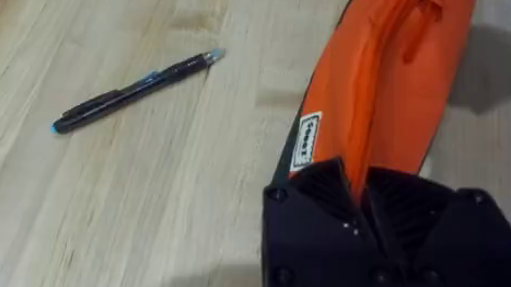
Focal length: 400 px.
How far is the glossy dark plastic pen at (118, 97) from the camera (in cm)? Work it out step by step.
Physical size ≈ 14.6 cm
Endpoints: (51, 129), (222, 50)
Size in the image = √((222 − 51)² + (129 − 50)²) = 188 px
Depth = focal length × physical size / size in the image = 400 × 14.6 / 188 = 31.1 cm
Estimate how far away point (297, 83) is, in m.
0.31
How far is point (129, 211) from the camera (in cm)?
28.1
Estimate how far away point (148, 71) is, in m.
0.33
